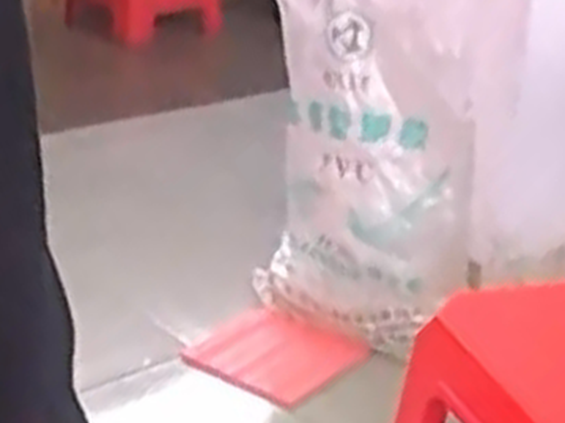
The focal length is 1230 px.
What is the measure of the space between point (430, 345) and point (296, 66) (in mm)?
938

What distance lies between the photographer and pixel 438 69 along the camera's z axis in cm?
176.2

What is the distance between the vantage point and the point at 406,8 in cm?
175.8

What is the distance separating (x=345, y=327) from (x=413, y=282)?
0.513 feet

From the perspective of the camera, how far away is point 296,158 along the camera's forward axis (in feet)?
6.607

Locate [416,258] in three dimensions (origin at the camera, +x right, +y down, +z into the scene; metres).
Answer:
(0.201, 0.071, 1.848)

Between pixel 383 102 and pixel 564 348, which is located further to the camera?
pixel 383 102

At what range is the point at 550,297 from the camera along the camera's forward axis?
113.0 cm

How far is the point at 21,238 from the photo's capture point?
326mm

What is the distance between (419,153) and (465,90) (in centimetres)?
11.5

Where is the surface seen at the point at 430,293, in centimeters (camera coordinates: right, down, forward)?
(22.2, 12.3, 184.9)

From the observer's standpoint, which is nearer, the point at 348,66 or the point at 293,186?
the point at 348,66

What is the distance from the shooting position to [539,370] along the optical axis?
102.0 centimetres

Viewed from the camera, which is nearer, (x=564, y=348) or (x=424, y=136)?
(x=564, y=348)

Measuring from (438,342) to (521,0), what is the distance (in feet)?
2.828

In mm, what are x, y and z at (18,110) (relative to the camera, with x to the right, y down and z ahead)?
(-67, -26, 320)

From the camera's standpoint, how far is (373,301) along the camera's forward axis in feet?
6.133

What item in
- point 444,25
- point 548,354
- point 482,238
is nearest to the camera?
point 548,354

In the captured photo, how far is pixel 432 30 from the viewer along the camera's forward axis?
1746 millimetres

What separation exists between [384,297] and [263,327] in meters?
0.276

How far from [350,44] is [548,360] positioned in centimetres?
88.3

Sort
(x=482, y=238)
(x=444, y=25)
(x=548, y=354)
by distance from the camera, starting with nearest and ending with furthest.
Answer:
(x=548, y=354) < (x=444, y=25) < (x=482, y=238)

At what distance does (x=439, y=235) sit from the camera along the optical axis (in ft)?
6.031
